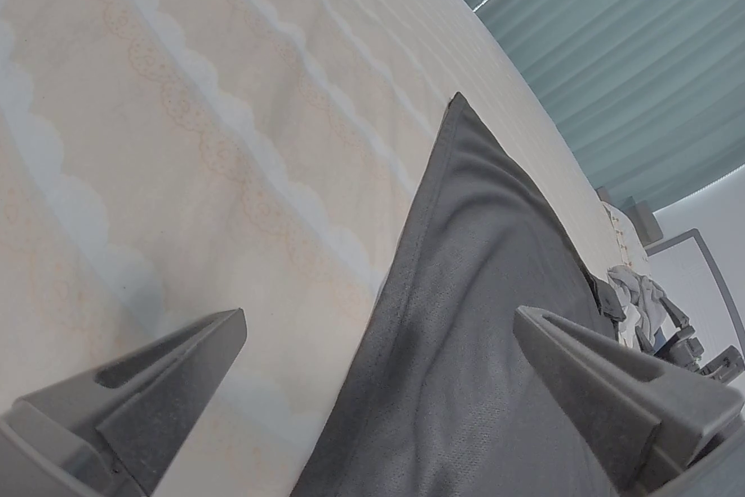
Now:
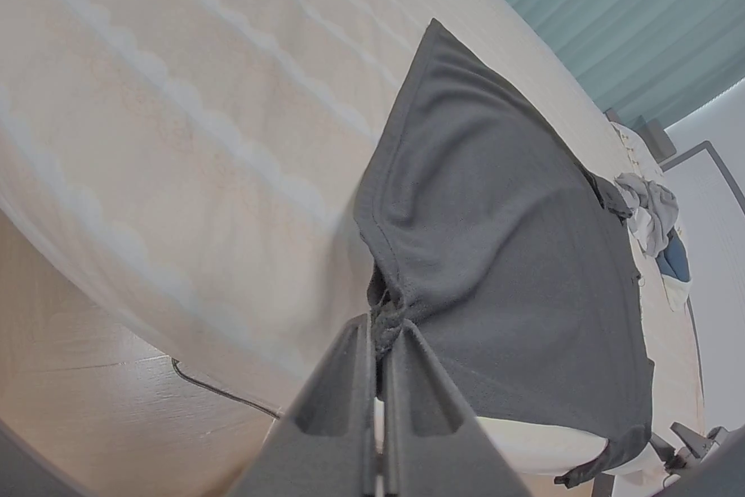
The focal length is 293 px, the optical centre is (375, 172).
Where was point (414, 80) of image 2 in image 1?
[433, 181]
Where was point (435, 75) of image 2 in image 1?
[457, 171]
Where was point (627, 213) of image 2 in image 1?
[621, 317]
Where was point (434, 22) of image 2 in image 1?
[459, 96]
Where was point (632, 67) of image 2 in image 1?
[629, 149]
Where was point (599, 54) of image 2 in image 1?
[600, 132]
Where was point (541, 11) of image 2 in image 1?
[548, 82]
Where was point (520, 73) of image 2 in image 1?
[533, 157]
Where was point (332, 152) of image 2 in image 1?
[311, 318]
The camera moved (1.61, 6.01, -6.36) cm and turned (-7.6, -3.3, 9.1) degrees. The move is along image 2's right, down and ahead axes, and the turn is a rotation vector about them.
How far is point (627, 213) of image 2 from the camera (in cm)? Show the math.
Match in image 1: (621, 317)
Lens distortion: too large to triangulate
Estimated depth ≈ 49.1 cm
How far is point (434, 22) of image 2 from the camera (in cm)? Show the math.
Match in image 1: (459, 96)
Lens distortion: too large to triangulate
Estimated depth ≈ 38.1 cm
